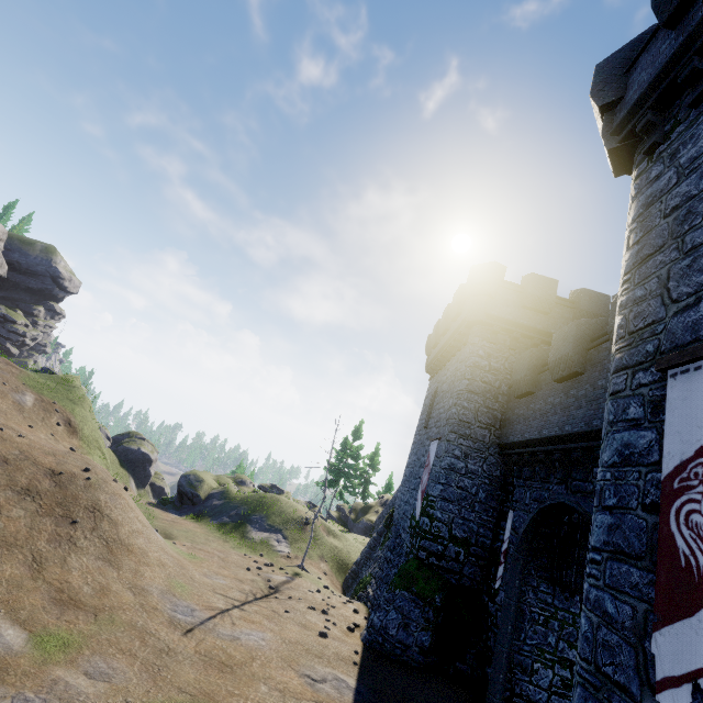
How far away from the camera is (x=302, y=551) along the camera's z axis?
22344mm

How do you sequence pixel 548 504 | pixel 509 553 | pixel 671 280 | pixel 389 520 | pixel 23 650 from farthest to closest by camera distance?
pixel 389 520 > pixel 509 553 > pixel 548 504 > pixel 23 650 > pixel 671 280

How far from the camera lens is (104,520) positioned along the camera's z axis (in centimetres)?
1239

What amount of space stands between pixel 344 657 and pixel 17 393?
795 inches

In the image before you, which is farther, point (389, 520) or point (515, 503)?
point (389, 520)

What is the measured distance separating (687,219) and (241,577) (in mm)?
19187

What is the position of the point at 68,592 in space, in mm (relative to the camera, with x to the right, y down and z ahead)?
(-7406, 6313, 9203)

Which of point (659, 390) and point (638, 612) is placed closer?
point (638, 612)

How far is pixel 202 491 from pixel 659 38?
34.7 m

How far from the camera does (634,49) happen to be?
8.66 metres

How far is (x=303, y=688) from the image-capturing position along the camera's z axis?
29.0 feet

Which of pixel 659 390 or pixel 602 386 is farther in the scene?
pixel 602 386

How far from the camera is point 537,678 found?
36.6 ft

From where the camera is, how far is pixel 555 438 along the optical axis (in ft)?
37.6

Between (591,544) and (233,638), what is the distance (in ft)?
32.5

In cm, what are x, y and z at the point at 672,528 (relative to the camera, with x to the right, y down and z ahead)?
(376, 208, 412)

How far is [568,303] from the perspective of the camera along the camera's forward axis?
57.5ft

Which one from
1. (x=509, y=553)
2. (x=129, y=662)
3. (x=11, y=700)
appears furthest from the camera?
(x=509, y=553)

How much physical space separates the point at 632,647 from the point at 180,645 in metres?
9.94

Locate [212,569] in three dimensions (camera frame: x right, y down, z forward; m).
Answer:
(-6.27, 9.84, 15.87)

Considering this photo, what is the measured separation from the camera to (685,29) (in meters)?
6.61

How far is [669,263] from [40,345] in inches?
4031

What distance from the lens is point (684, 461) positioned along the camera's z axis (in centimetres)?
424
